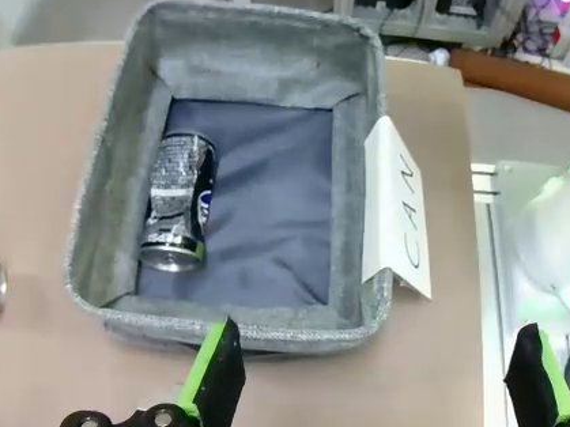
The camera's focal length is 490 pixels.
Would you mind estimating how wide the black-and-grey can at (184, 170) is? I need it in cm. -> 5.0 centimetres
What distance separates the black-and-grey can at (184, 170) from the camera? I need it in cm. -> 38.6 centimetres
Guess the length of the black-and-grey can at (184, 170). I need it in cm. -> 11.8 centimetres
